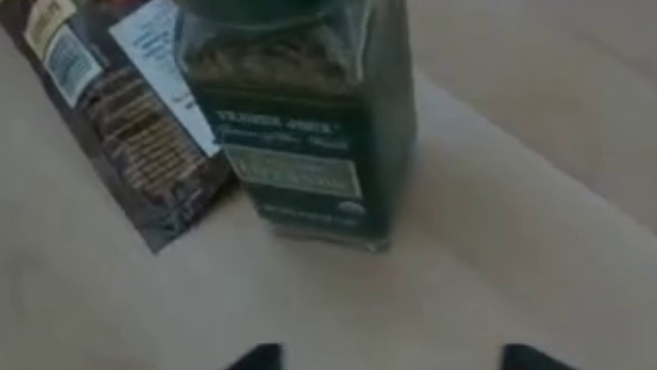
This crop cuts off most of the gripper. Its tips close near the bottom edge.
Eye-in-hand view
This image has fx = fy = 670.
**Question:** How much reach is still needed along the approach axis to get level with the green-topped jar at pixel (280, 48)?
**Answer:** 4.0cm

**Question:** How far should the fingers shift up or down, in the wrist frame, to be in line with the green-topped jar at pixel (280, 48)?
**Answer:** 4.8cm up

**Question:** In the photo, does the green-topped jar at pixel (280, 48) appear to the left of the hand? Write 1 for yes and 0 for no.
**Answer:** 1

